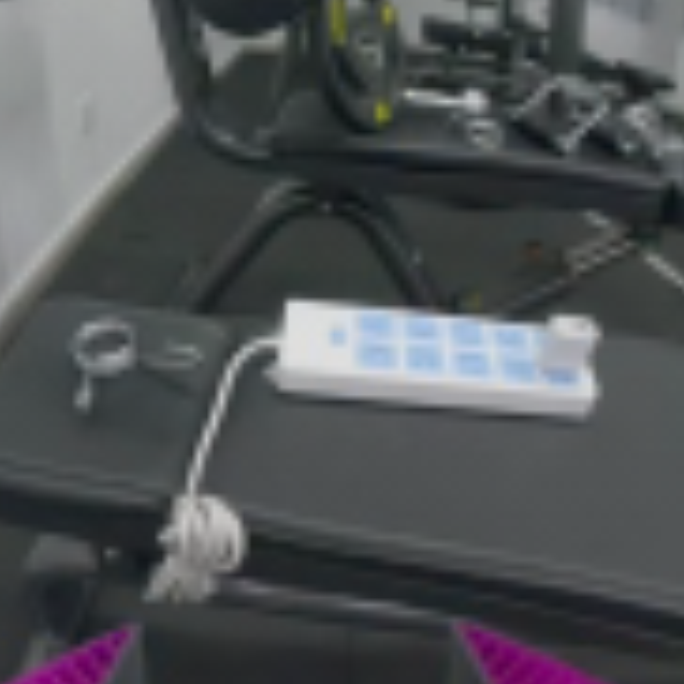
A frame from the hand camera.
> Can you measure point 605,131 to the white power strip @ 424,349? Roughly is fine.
roughly 0.7 m
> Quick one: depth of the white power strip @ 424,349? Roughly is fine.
0.6 m, roughly.
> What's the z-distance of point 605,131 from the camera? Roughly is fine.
It's 1.1 m away.
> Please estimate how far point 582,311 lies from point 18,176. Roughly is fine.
Close to 1.5 m.
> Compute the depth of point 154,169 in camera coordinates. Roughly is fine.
2.2 m from the camera.
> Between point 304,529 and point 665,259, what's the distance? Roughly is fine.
That's roughly 2.2 m.
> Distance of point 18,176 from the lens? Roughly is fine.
Estimated at 1.3 m.
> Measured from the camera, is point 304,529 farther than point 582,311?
No
